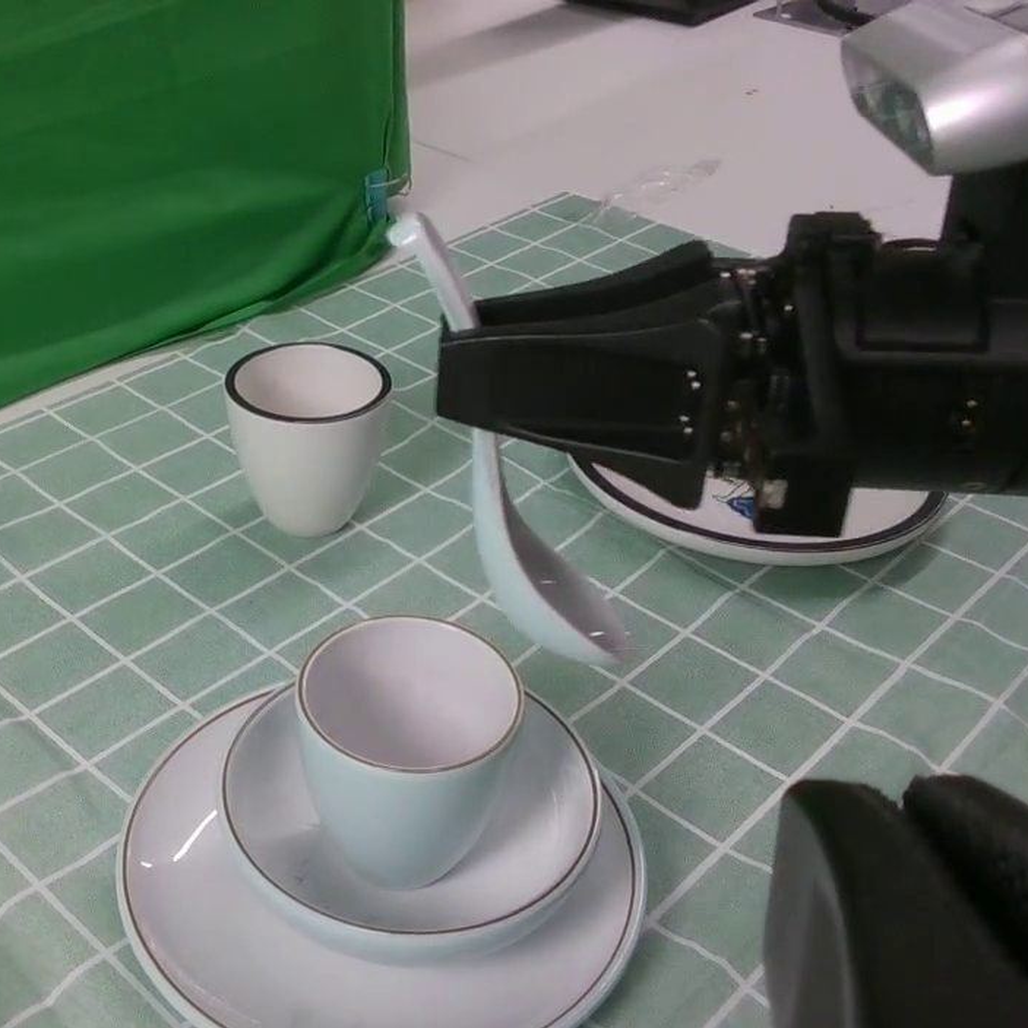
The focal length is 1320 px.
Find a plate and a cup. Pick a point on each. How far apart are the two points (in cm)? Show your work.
Plate: pixel (272, 992), depth ≈ 42.1 cm
Cup: pixel (408, 692), depth ≈ 45.3 cm
Gap across the image ≈ 10.2 cm
Depth gap = 45.3 - 42.1 = 3.2 cm
Straight-line distance = √(gap across the image² + depth gap²) = √(10.2² + 3.2²) = 10.7 cm
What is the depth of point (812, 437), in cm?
30.2
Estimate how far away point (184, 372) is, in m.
0.77
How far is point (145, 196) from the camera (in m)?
0.75
